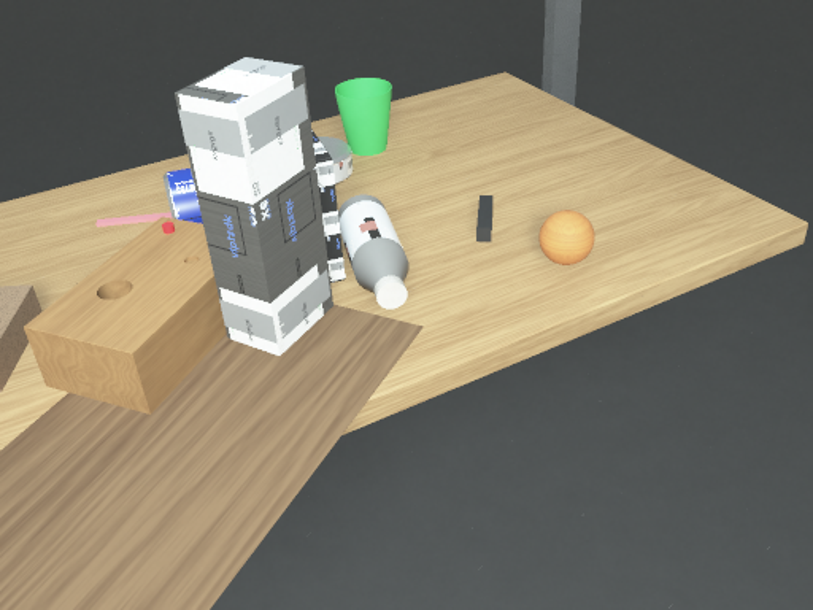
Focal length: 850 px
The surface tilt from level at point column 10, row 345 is 90°.
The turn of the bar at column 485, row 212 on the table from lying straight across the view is 84°.
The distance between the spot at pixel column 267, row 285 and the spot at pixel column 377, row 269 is 12 centimeters.
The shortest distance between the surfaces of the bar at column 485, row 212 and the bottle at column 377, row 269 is 9 centimeters.
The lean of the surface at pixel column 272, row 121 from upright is 0°.
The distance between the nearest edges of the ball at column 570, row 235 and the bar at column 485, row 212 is 6 centimeters.
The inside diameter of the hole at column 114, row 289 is 3 centimeters.
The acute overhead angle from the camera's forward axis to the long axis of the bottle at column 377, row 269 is 11°.
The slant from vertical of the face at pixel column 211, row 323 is 0°.
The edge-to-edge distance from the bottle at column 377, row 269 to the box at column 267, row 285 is 3 centimeters.
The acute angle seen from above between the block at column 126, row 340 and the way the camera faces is 24°.
